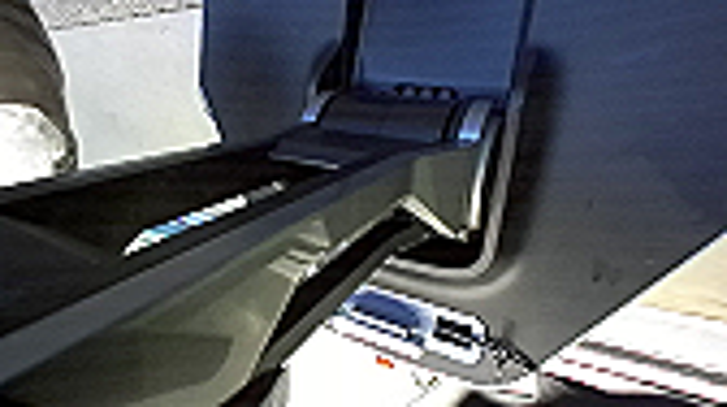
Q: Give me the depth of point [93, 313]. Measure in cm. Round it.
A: 10 centimetres
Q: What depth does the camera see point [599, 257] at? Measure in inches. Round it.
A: 14 inches
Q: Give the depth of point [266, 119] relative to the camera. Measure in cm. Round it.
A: 53 centimetres
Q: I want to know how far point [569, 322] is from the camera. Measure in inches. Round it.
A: 15 inches
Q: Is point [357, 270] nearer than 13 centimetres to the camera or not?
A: no
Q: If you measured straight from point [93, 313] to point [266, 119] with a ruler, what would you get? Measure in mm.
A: 461 millimetres
